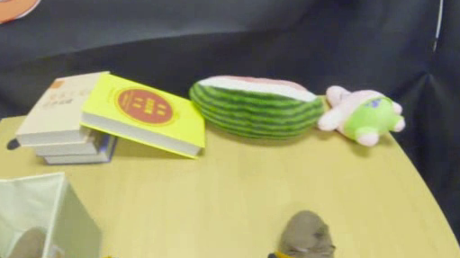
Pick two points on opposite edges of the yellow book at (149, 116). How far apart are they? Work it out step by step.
True size: about 26.8 cm
Endpoints: (88, 97), (204, 133)
Apparent size = sqrt((204 - 88)^2 + (133 - 97)^2) = 121 px
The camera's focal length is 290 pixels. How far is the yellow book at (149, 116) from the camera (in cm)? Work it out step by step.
Depth = focal length * true size / apparent size = 290 * 26.8 / 121 = 64.2 cm
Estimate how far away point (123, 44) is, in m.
0.753
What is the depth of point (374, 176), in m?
0.530
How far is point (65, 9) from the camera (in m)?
0.662
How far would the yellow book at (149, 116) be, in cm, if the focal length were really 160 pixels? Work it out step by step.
Depth = focal length * true size / apparent size = 160 * 26.8 / 121 = 35.4 cm
